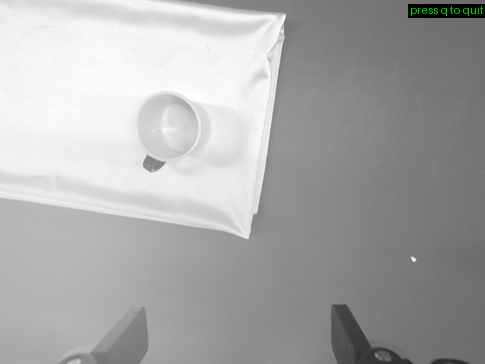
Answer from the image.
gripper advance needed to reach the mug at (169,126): 37 cm.
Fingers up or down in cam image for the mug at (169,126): Up.
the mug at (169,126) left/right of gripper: Left.
